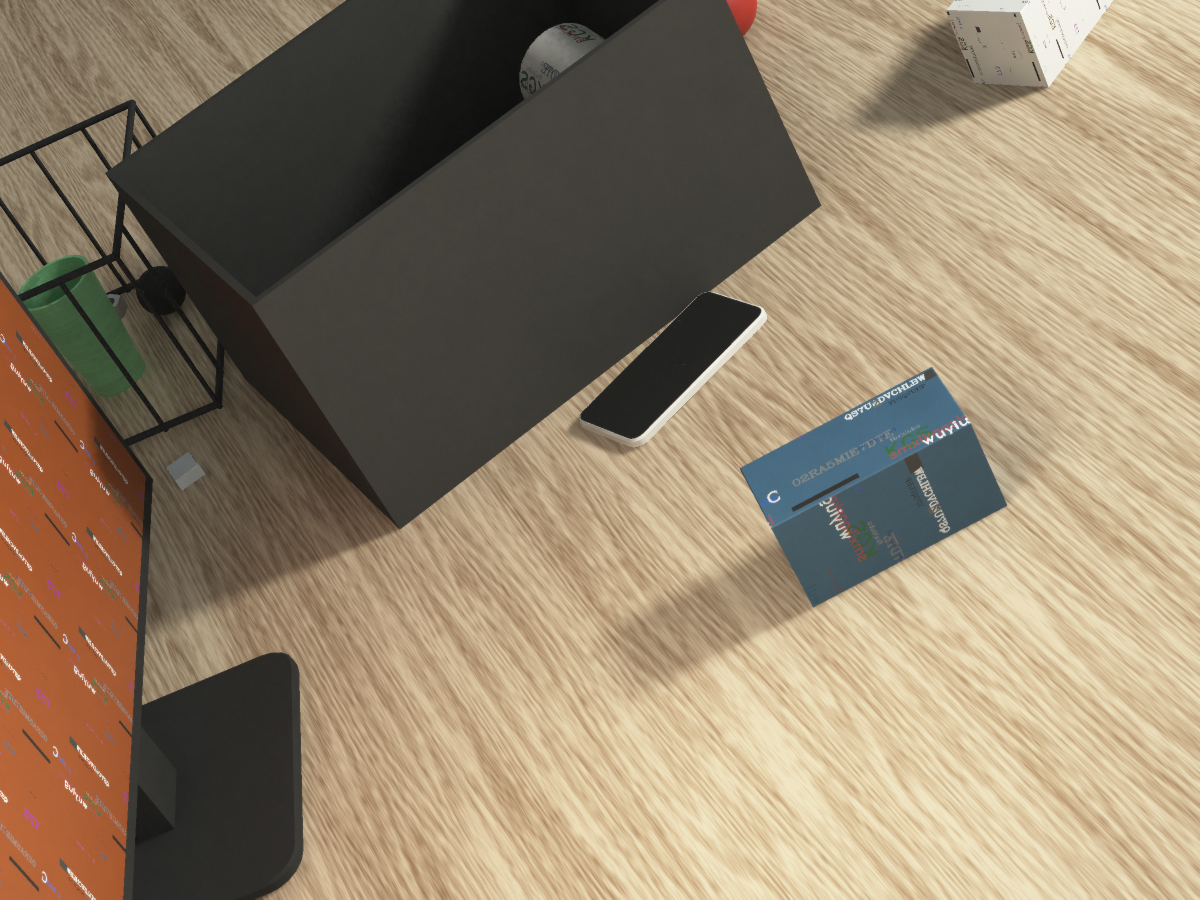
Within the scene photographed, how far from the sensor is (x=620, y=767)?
1.539 m

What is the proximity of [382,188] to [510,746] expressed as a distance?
605 millimetres

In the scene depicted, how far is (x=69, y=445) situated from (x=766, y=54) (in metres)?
0.692

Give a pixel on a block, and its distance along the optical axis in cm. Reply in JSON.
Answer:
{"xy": [185, 471], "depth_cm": 196.2}

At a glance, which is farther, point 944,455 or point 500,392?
point 500,392

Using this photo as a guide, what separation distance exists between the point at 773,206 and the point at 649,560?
0.333 m

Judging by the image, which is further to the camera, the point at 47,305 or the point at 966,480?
the point at 47,305

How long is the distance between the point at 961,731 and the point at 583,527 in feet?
1.219

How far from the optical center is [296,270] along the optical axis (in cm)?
169.0

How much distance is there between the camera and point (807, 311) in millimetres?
1795

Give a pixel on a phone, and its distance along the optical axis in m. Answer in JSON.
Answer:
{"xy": [672, 368], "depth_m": 1.799}

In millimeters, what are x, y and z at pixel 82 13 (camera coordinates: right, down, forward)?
(-563, -475, 2727)

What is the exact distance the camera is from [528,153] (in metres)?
1.740

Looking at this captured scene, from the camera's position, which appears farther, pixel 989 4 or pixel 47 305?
pixel 47 305

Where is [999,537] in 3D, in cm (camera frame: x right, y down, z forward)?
(24.6, 5.4, 154.7)

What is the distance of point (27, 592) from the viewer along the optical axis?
1.560 metres

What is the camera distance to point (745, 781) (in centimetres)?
148.7

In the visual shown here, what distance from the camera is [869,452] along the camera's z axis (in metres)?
1.539

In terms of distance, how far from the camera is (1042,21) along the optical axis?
1852 millimetres
